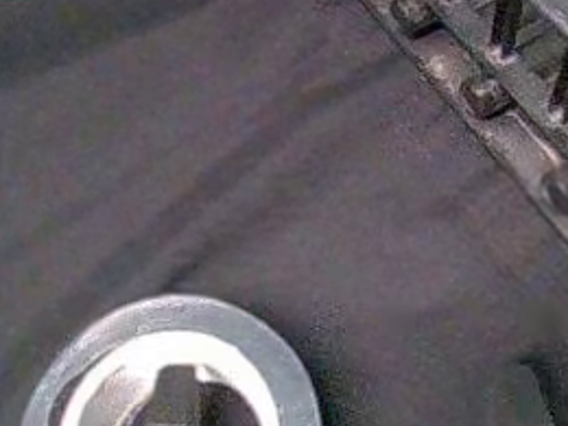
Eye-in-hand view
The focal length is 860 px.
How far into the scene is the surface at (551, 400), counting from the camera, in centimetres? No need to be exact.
About 19 cm from the camera.
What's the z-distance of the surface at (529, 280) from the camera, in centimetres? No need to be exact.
It's 20 cm away.
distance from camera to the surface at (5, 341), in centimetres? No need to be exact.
The camera is 21 cm from the surface at (5, 341).
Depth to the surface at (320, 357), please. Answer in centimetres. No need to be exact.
Somewhere near 20 cm.
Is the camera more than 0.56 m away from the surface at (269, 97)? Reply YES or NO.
NO
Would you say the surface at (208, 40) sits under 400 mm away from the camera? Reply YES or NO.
YES
